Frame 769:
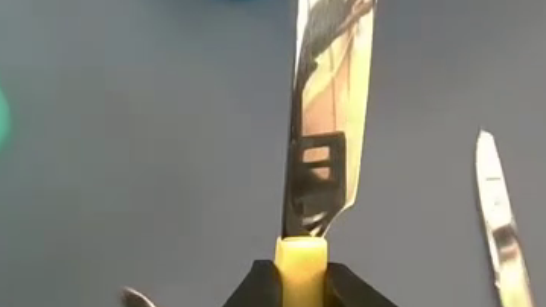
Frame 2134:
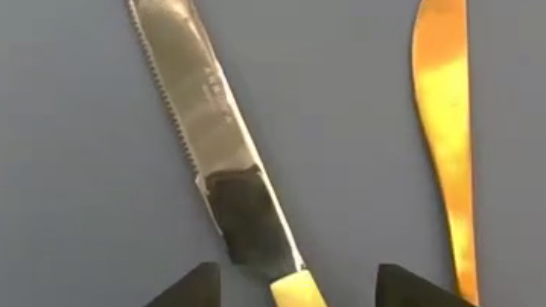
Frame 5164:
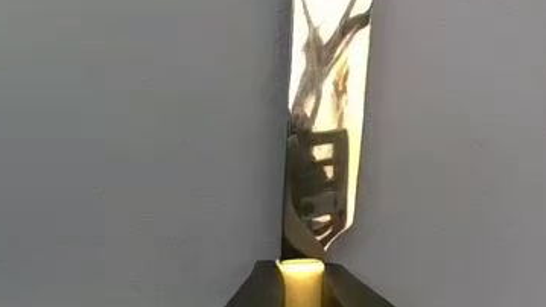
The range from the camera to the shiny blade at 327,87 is 10 centimetres.
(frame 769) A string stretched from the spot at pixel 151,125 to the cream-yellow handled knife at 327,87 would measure 16 centimetres.
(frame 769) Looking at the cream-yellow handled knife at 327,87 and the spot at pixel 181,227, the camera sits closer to the cream-yellow handled knife at 327,87.
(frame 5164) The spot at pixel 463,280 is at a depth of 12 centimetres.
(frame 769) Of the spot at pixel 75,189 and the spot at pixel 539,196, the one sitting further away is the spot at pixel 539,196.
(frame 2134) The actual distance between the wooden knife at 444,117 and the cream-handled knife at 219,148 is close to 6 centimetres.
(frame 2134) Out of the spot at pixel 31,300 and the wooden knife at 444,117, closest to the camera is the spot at pixel 31,300.
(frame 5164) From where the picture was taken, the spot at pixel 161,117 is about 11 centimetres away.
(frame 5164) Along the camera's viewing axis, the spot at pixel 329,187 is 10 centimetres out.
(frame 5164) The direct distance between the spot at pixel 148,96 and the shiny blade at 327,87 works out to 4 centimetres.
